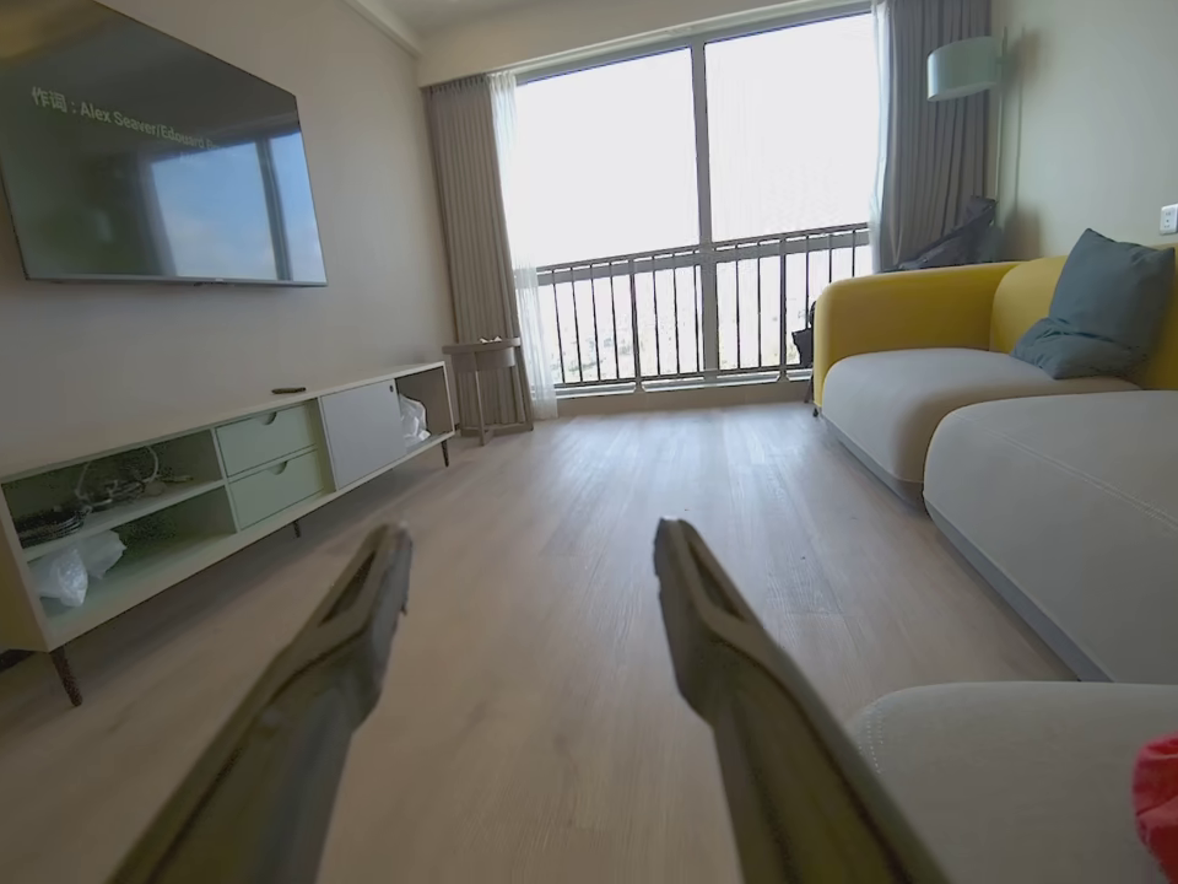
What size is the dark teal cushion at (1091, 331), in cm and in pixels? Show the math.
Real span ≈ 32.6 cm
Edges: (1067, 379), (1136, 245)
Span in the image = sqrt((1136 - 1067)^2 + (379 - 245)^2) = 151 px
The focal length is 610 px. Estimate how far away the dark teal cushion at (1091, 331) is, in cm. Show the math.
Distance from the camera = focal length * real span / span in the image = 610 * 32.6 / 151 = 131.7 cm
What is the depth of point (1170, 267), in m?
1.25
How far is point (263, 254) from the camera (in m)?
2.03
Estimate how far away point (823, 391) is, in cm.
249.1
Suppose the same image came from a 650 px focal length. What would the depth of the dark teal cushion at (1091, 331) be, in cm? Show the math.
Distance from the camera = focal length * real span / span in the image = 650 * 32.6 / 151 = 140.3 cm
